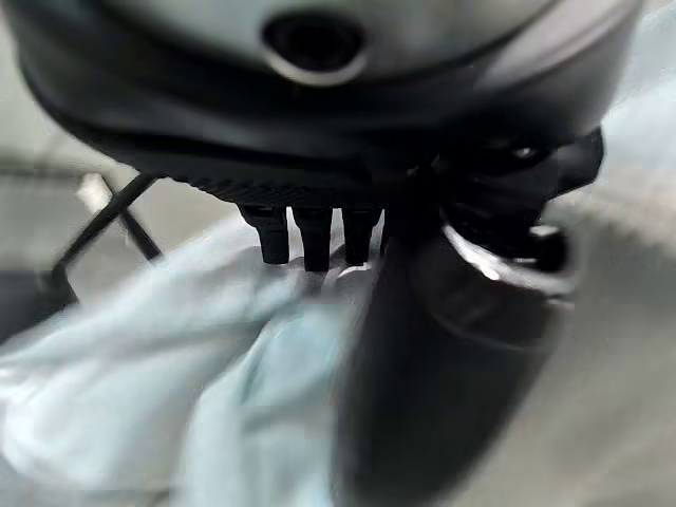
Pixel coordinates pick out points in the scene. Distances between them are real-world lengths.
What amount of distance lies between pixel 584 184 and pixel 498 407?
0.204 ft

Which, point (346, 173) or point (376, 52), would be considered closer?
point (376, 52)

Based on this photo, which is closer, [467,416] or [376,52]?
[376,52]

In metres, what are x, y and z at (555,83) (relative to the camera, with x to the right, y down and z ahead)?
(0.032, -0.029, 0.050)

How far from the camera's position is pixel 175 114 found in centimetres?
5.4

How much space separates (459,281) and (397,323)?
20mm

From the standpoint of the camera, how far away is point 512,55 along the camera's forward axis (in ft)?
0.153

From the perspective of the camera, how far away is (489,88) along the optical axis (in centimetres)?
5.1

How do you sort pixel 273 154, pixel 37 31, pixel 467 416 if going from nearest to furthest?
pixel 37 31 → pixel 273 154 → pixel 467 416

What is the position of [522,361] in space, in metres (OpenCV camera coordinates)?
(0.044, 0.025, 0.084)

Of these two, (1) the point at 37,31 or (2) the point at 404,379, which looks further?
(2) the point at 404,379

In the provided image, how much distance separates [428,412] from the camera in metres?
0.088

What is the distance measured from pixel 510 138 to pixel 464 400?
65 millimetres

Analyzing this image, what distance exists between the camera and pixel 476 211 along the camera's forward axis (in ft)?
0.227

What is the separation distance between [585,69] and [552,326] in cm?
7.0

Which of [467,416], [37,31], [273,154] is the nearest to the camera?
[37,31]

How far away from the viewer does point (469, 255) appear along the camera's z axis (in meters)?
0.077

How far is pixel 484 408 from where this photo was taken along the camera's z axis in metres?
0.087

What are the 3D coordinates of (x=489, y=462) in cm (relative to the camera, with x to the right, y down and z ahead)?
(6.6, 9.4, 15.4)

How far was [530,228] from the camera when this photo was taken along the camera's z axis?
0.075 m

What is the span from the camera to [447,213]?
73 mm
